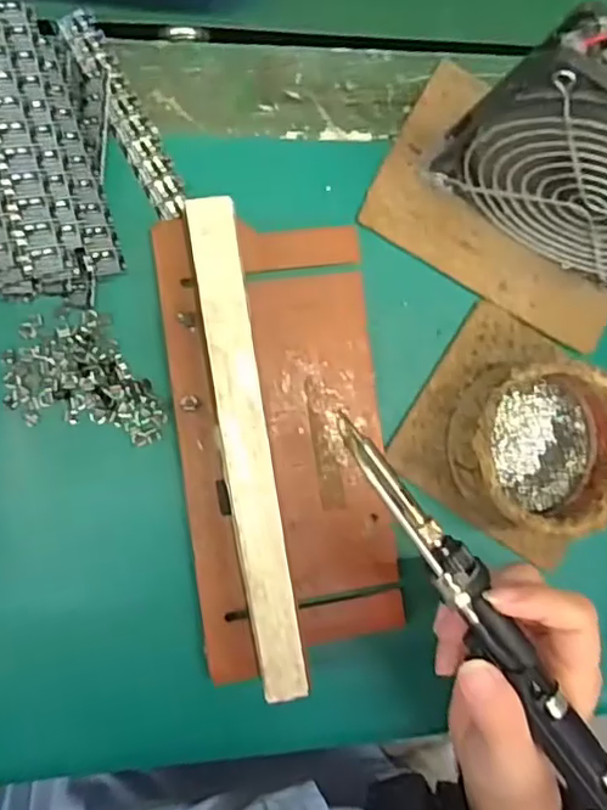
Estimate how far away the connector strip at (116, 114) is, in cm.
33.6
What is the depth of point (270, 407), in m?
0.303
